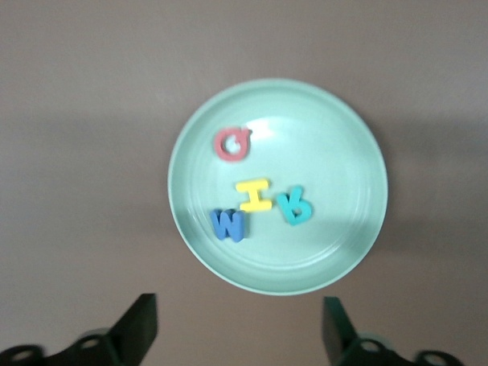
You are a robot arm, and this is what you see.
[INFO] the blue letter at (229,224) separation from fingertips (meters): 0.15
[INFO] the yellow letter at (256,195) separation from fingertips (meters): 0.15
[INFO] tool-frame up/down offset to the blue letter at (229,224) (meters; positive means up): 0.02
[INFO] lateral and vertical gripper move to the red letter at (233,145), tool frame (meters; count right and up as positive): [-0.01, 0.10]
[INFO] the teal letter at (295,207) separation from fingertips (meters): 0.14
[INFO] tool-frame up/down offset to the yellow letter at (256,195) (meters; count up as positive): 0.05
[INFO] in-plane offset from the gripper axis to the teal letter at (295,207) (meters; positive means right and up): [0.04, 0.04]
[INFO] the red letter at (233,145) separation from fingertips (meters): 0.17
